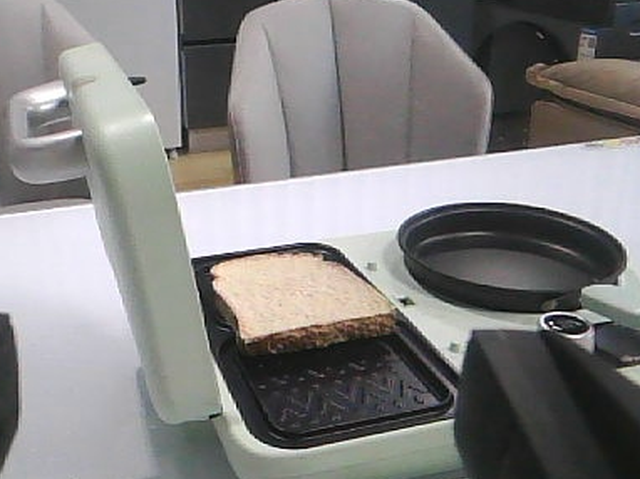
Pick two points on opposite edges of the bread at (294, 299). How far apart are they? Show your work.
Physical size ≈ 10.6 cm
Opposite edges: (222, 309), (374, 289)
Size in the image = √((374 - 222)² + (309 - 289)²) = 153 px
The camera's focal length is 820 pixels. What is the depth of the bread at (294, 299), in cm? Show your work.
Distance from the camera = focal length × physical size / size in the image = 820 × 10.6 / 153 = 56.8 cm
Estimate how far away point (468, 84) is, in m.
1.436
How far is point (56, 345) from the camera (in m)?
0.651
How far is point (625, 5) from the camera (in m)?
2.041
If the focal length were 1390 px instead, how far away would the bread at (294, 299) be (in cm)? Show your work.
Distance from the camera = focal length × physical size / size in the image = 1390 × 10.6 / 153 = 96.3 cm
